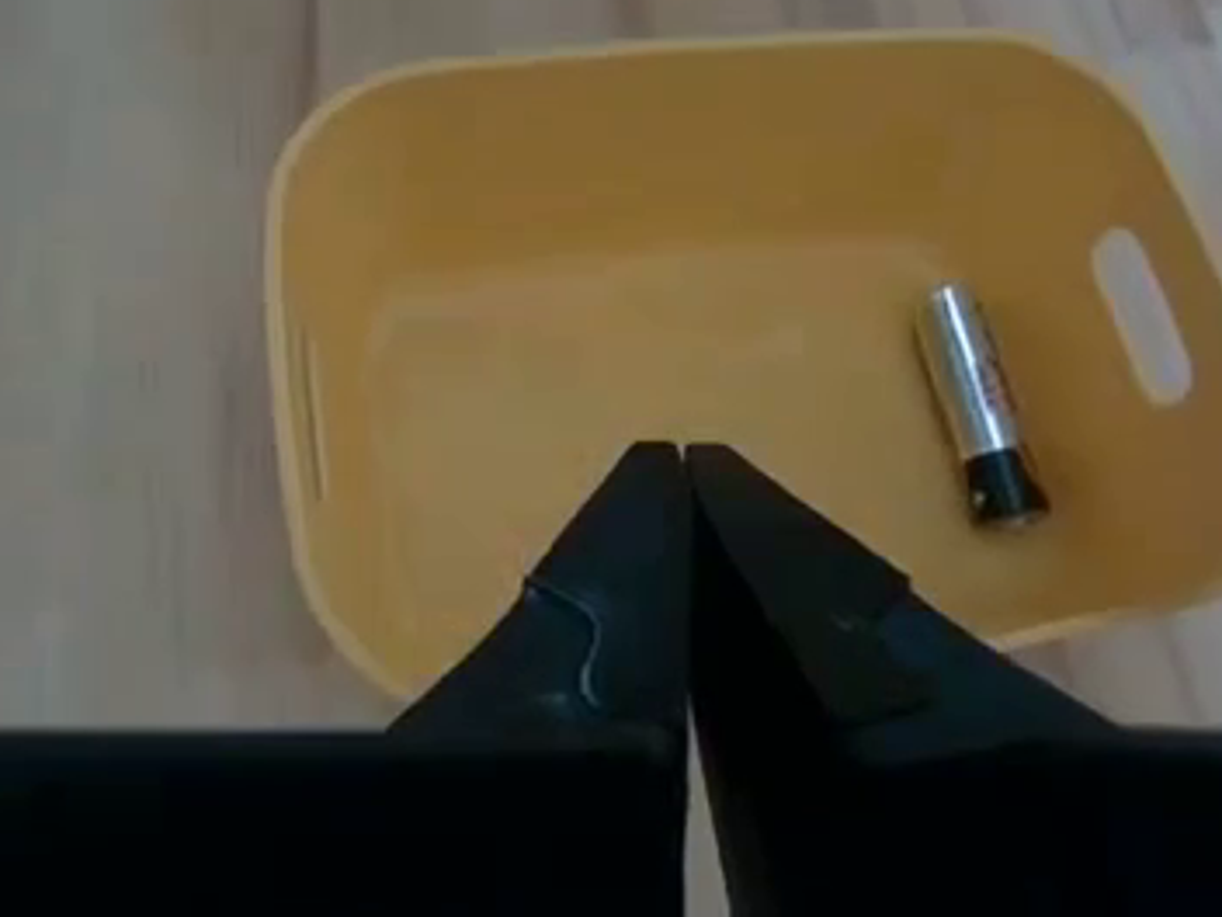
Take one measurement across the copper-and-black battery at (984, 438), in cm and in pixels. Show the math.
Actual size: about 5.1 cm
Edges: (934, 289), (1014, 526)
Size in the image = sqrt((1014 - 934)^2 + (526 - 289)^2) = 250 px
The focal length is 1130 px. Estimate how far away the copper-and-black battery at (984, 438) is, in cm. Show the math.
Distance from the camera = focal length * actual size / size in the image = 1130 * 5.1 / 250 = 23.1 cm
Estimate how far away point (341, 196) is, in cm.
20.0
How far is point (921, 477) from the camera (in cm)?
22.6
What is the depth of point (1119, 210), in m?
0.21
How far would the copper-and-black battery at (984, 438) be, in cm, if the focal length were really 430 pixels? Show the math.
Distance from the camera = focal length * actual size / size in the image = 430 * 5.1 / 250 = 8.8 cm
